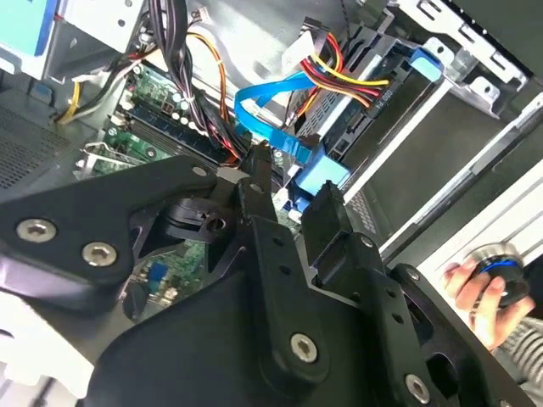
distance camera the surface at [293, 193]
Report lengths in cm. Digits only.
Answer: 22.3
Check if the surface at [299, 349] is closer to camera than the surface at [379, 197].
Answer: yep
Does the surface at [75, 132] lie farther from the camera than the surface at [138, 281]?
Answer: nope
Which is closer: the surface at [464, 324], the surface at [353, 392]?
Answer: surface at [353, 392]
